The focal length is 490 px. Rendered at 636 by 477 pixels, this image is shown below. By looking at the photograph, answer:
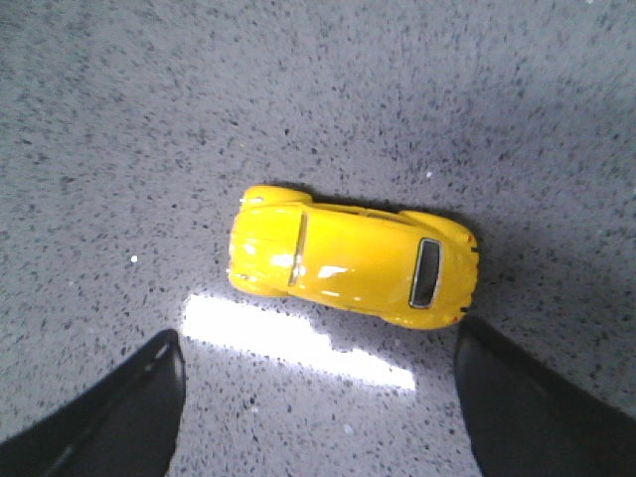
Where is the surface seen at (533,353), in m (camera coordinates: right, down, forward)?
(0.090, 0.052, 0.203)

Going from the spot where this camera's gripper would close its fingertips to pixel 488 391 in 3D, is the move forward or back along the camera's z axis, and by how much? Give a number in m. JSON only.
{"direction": "back", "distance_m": 0.020}

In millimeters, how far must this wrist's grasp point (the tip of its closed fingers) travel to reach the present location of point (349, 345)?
104

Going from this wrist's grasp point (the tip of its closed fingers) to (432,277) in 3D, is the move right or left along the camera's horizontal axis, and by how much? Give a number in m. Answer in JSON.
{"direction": "right", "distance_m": 0.041}

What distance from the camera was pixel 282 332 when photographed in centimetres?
22.4

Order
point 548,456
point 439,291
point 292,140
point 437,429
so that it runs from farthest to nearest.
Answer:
point 292,140 > point 437,429 > point 439,291 > point 548,456

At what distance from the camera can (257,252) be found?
197mm

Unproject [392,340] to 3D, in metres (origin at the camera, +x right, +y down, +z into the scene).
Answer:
(0.034, 0.050, 0.215)

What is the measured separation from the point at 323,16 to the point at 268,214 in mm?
102

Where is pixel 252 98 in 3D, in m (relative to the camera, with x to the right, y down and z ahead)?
(-0.030, -0.061, 0.235)

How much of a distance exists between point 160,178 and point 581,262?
7.60 inches

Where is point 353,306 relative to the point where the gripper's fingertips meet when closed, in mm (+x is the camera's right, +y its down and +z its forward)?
(12, -1, 71)

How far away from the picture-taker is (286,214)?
196 mm

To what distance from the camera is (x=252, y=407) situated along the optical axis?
0.734 ft

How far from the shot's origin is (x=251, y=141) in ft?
0.77

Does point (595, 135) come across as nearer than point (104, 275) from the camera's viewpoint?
Yes

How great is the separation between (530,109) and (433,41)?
0.170ft

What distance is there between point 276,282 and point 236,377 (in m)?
0.06

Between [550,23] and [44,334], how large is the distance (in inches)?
10.93

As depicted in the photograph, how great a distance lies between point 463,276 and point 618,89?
0.10 meters

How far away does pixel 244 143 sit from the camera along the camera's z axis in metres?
0.23

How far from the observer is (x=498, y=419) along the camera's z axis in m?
0.09

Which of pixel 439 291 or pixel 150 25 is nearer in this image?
pixel 439 291

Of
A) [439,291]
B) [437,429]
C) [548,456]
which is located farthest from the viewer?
[437,429]

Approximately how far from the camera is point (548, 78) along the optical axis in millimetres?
209

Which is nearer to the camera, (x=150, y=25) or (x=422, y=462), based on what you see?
(x=422, y=462)

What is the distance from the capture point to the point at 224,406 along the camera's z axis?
0.23 meters
